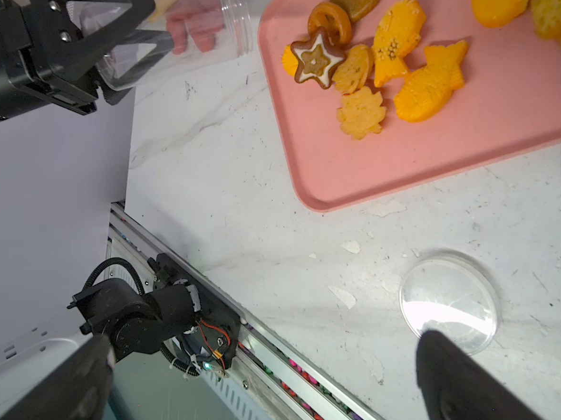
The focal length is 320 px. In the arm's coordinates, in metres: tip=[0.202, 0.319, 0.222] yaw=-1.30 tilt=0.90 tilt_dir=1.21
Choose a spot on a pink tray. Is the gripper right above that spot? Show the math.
Pink tray: at (354, 166)
Spot straight below the gripper: (459, 246)
Error right in the image ≈ -0.084 m
Error up in the image ≈ 0.057 m
Image right, in the arm's axes = (cos(yaw), sin(yaw)) = (cos(-1.30), sin(-1.30)) = (0.267, -0.964)
Image up, in the arm's axes = (-sin(yaw), cos(yaw)) = (0.964, 0.267)
Move = error right · image right + error up · image up = -0.084 · (0.267, -0.964) + 0.057 · (0.964, 0.267) = (0.033, 0.096) m
Target = tip + move = (0.202, 0.319) + (0.033, 0.096) = (0.235, 0.415) m
Length of the move = √(0.033² + 0.096²) = 0.102 m
Lined up (within 0.02 m)? 0.102 ≥ 0.02, so no
